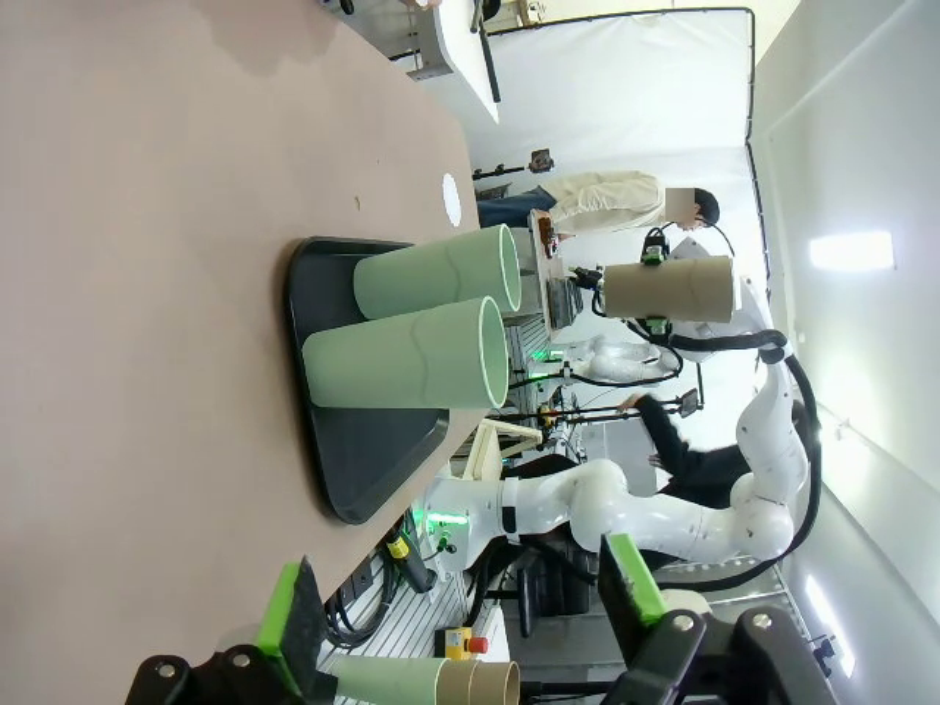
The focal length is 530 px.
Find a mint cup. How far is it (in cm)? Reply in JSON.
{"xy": [435, 359], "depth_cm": 36.8}
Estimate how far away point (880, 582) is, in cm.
234.3
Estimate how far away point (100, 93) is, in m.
0.220
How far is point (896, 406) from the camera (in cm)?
234.6
